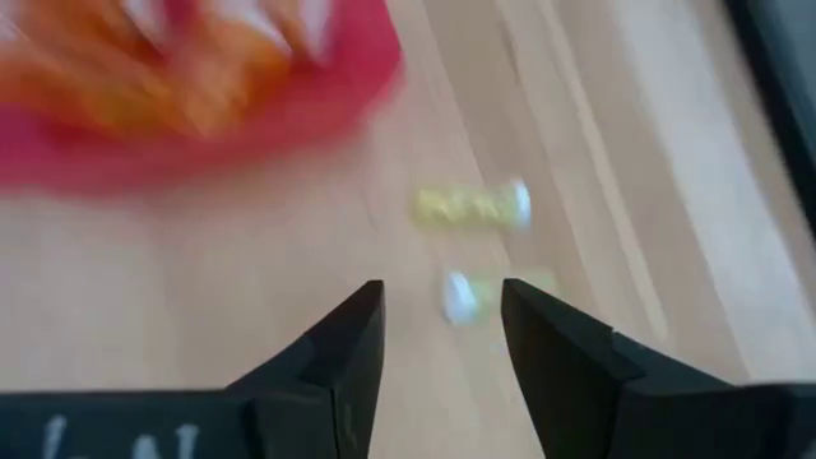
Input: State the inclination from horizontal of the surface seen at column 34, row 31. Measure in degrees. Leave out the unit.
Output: 34
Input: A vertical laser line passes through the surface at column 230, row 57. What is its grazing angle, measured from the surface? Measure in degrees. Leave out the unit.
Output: 84
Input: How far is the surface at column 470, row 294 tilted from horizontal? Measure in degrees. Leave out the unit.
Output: 0
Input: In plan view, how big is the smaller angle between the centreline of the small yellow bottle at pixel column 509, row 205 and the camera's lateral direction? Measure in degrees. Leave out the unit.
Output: 8
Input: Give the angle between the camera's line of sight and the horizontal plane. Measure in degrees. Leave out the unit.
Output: 75
